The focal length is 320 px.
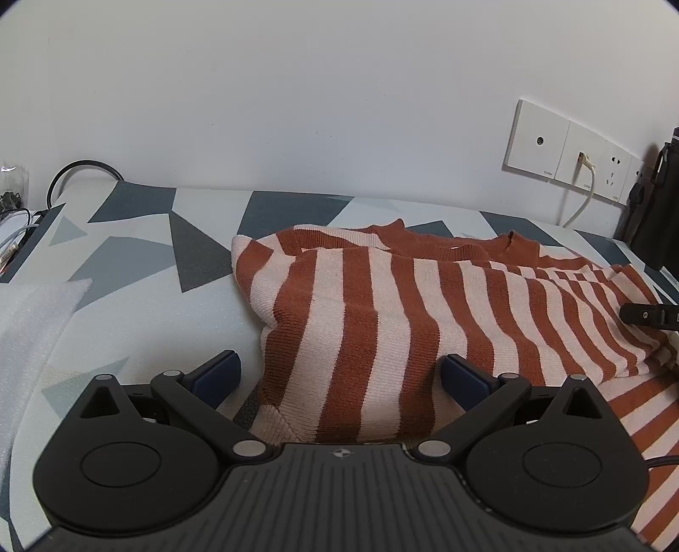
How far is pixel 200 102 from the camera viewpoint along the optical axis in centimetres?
28.1

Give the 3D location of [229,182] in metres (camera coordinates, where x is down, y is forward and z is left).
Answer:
(-0.114, 0.342, 0.131)

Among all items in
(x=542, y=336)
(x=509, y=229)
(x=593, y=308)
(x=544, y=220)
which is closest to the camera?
(x=542, y=336)

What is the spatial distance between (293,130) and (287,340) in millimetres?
259

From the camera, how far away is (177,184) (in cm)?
33.5

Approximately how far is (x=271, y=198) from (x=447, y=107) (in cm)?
22.3

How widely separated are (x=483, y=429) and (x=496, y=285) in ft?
0.527

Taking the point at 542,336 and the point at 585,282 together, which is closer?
the point at 542,336

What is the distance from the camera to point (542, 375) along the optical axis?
0.148 m

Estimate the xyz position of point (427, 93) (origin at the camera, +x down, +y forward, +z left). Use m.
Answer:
(-0.204, 0.293, -0.094)

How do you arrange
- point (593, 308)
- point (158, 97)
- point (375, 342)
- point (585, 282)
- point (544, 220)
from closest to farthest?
point (375, 342) < point (593, 308) < point (585, 282) < point (158, 97) < point (544, 220)

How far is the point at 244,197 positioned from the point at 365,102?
0.165 m

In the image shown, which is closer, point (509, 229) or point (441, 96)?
point (441, 96)

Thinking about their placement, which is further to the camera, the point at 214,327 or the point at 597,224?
the point at 597,224

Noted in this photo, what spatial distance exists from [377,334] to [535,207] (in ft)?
1.208

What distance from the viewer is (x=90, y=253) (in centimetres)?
22.1

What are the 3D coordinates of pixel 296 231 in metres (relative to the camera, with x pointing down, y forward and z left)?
(-0.037, 0.236, 0.034)

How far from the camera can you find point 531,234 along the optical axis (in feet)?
1.109

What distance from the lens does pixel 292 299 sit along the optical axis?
0.154 meters

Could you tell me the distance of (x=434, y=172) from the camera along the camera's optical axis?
0.349 metres

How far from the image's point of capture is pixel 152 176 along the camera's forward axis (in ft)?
1.060

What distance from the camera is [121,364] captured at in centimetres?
14.3

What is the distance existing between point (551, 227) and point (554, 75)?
0.213 meters
